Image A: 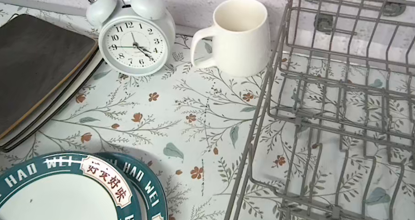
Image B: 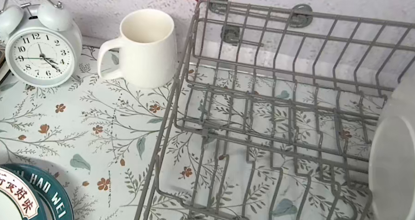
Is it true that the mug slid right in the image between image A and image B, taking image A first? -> no
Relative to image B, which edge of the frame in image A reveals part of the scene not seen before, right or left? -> left
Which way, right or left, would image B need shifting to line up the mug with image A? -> right
